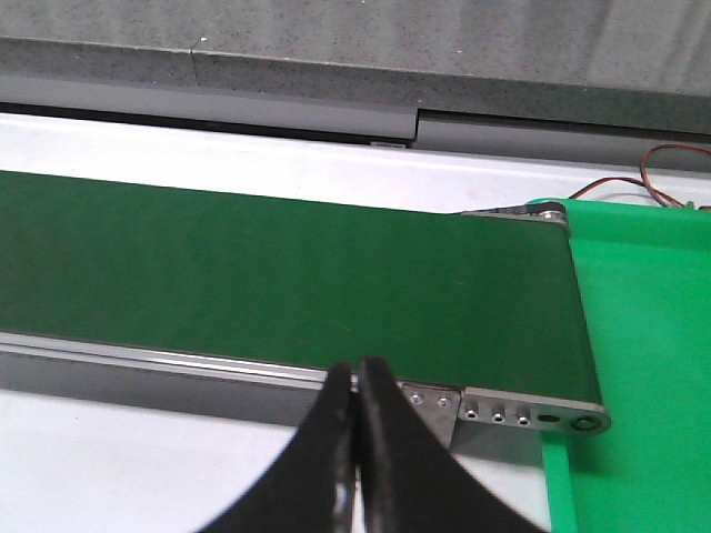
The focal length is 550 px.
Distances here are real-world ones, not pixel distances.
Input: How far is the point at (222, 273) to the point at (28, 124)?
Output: 39.9 centimeters
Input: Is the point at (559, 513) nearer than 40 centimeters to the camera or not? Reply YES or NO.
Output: YES
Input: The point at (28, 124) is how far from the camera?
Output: 61.1 centimeters
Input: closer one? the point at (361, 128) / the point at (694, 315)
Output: The point at (694, 315)
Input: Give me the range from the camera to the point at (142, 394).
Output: 36.4 centimeters
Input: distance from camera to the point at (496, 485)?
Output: 33.9 centimeters
